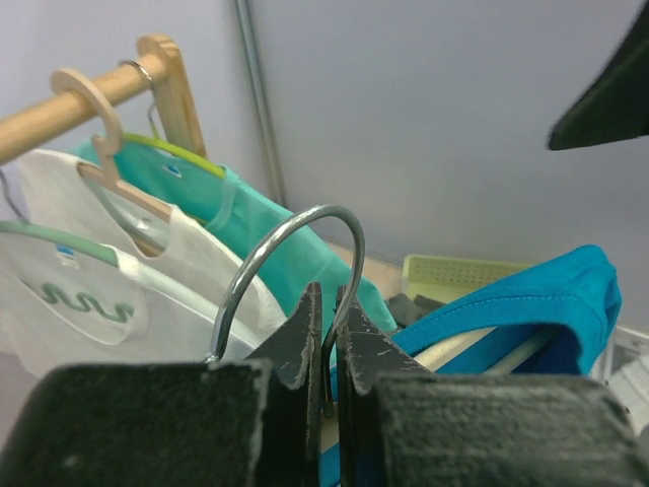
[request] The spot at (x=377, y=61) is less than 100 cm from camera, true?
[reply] Yes
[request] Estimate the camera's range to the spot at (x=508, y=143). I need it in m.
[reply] 0.65
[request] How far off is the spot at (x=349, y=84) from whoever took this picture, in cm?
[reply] 76
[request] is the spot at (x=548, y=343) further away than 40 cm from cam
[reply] No
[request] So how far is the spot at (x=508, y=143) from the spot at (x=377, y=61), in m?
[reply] 0.27
